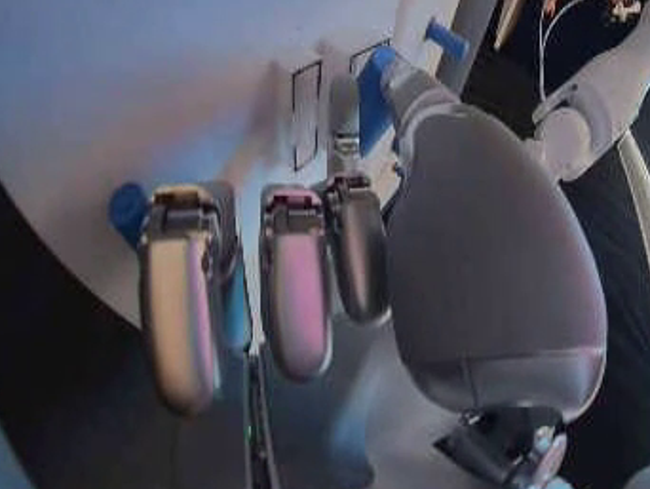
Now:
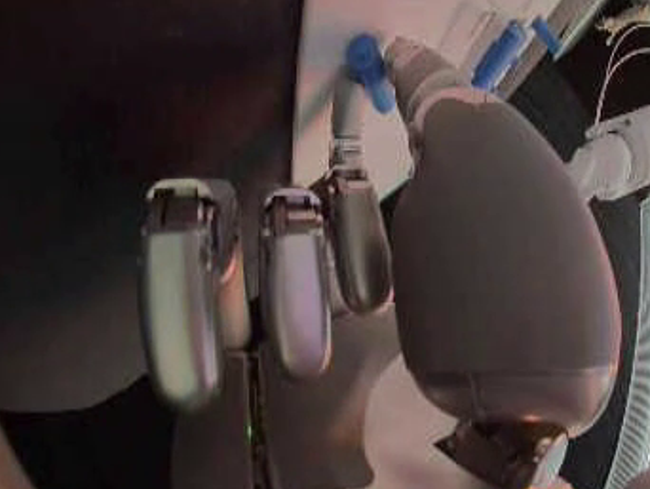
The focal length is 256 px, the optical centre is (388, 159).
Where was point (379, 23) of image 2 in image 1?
[135, 176]
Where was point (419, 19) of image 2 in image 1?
[198, 135]
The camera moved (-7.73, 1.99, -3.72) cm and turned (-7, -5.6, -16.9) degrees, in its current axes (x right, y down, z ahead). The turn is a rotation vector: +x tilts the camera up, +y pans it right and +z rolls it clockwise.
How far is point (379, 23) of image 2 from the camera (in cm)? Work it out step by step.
Same point in image 1: (135, 176)
Lens distortion: too large to triangulate
Depth by eye ≈ 11.0 cm
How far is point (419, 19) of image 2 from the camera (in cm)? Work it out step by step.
Same point in image 1: (198, 135)
Lens distortion: too large to triangulate
Depth by eye ≈ 12.8 cm
